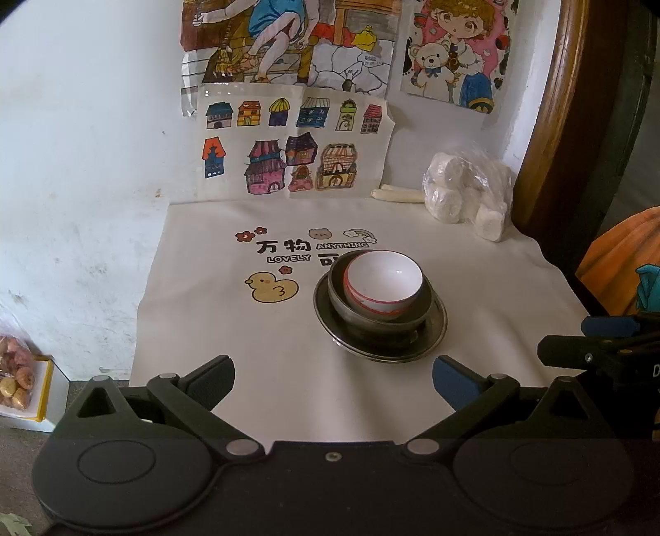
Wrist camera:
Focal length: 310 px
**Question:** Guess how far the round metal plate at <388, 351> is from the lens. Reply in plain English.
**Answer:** Measured from the camera, the round metal plate at <388, 351> is 13.0 inches away.

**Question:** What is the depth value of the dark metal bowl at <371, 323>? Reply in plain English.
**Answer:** From where the picture was taken, the dark metal bowl at <371, 323> is about 12.5 inches away.

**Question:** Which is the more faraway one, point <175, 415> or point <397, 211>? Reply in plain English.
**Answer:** Between point <175, 415> and point <397, 211>, the object deeper in the scene is point <397, 211>.

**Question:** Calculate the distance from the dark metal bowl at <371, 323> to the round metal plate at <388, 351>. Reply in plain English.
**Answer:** The distance from the dark metal bowl at <371, 323> to the round metal plate at <388, 351> is 1.6 inches.

